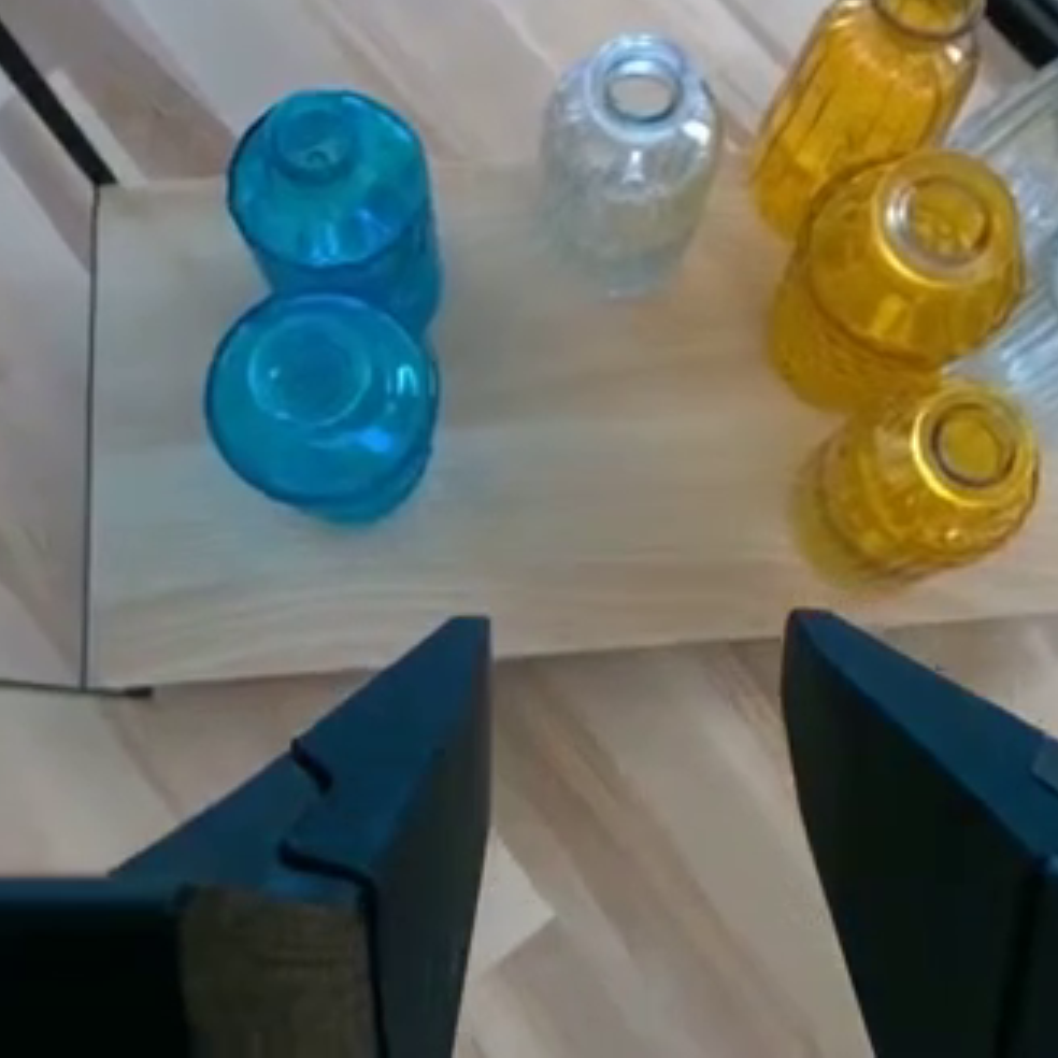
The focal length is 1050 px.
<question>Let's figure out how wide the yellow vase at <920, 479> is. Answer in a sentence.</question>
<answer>For the yellow vase at <920, 479>, the width is 5cm.</answer>
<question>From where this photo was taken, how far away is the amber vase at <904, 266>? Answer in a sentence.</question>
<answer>The amber vase at <904, 266> has a depth from the camera of 31cm.</answer>
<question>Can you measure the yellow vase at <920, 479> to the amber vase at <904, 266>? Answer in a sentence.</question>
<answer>The straight-line distance between the yellow vase at <920, 479> and the amber vase at <904, 266> is 6cm.</answer>
